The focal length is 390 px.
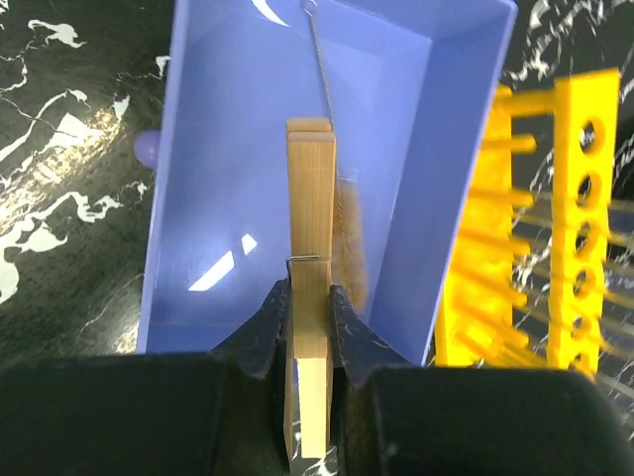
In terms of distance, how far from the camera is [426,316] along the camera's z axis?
0.24 metres

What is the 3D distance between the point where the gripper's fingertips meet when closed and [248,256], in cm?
11.4

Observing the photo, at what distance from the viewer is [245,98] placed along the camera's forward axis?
0.761 feet

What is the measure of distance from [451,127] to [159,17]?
0.18 metres

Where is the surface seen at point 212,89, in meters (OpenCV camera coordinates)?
(-0.062, -0.089, 0.224)

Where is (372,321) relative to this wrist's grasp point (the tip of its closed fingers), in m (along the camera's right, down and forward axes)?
(0.043, 0.042, 0.145)

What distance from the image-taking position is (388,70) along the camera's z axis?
26.0cm

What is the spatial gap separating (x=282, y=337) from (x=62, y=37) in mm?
202

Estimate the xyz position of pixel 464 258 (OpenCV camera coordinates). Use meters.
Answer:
(0.115, 0.013, 0.304)

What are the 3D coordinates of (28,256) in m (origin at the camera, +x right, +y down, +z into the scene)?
(-0.161, 0.008, 0.212)

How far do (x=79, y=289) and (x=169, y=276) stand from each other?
51mm

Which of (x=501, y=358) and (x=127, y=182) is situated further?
(x=501, y=358)

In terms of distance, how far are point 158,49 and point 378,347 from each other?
0.21m

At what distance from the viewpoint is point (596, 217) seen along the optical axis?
24.2cm

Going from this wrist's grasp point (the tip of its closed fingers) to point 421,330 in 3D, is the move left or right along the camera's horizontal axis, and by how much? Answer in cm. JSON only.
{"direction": "right", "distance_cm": 6.7}

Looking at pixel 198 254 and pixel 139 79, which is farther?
pixel 198 254

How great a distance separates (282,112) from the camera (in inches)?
9.50

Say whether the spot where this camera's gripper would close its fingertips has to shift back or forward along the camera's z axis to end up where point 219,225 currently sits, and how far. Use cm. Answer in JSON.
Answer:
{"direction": "forward", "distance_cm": 9.4}

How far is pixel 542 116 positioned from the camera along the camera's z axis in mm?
326

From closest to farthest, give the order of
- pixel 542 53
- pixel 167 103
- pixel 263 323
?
pixel 263 323 < pixel 167 103 < pixel 542 53

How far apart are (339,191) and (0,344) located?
0.728ft

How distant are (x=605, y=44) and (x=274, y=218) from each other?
0.33 meters

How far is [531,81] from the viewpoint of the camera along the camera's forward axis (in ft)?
1.03

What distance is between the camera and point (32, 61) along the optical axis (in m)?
0.19

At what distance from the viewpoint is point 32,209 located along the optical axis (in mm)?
207

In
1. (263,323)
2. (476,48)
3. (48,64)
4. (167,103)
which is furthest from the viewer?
(476,48)

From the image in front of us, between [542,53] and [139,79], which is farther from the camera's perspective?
[542,53]
